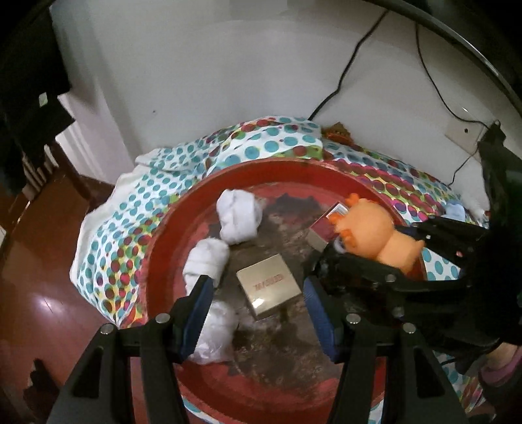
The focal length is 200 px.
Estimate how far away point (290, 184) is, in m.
0.291
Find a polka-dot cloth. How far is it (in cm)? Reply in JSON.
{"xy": [137, 229], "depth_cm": 36.1}
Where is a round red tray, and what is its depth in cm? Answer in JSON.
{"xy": [261, 166], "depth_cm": 27.0}
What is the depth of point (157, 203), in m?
0.411
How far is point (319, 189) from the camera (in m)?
0.287
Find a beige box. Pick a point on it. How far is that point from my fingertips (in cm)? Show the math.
Where the fingertips would meet: pixel (257, 277), depth ≈ 13.1 cm
Beige box: pixel (269, 287), depth ≈ 16.7 cm
Ahead = object depth − fingertip depth = 16.7 − 13.1 = 3.6 cm
Right of the fingertips ≈ 1.1 cm
Down from the fingertips ≈ 1.9 cm
Distance = √(ahead² + right² + down²) = √(3.6² + 1.1² + 1.9²) = 4.2 cm
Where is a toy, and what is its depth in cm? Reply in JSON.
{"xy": [375, 229], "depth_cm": 12.6}
